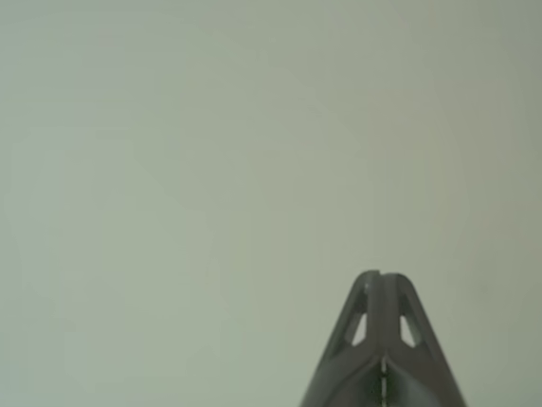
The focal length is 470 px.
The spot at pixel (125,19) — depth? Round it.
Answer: Depth: 61 cm.
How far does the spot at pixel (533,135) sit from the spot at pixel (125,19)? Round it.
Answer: Approximately 54 cm.
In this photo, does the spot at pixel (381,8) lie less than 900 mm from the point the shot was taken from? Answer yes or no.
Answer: yes
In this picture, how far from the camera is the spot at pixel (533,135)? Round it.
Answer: It's roughly 60 cm from the lens.
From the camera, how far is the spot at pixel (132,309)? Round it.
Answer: About 76 cm.
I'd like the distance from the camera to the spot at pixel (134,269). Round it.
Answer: I'd estimate 73 cm.
